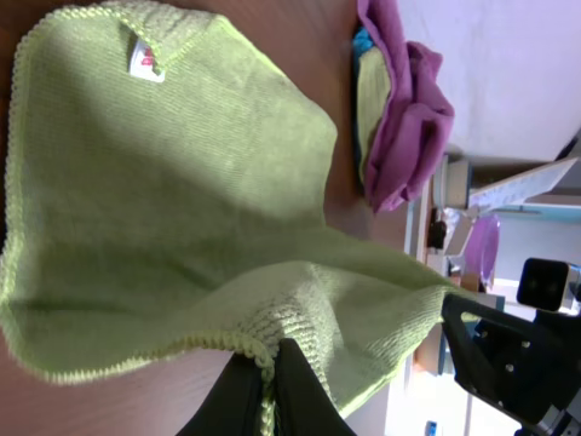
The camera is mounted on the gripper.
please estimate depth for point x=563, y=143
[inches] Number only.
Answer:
46.7
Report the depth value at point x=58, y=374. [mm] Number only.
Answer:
136
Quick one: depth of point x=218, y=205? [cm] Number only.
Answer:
24.0
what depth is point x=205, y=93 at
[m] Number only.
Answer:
0.221
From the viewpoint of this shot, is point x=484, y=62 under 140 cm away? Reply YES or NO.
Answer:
YES
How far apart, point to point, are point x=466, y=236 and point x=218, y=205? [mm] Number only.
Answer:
1256
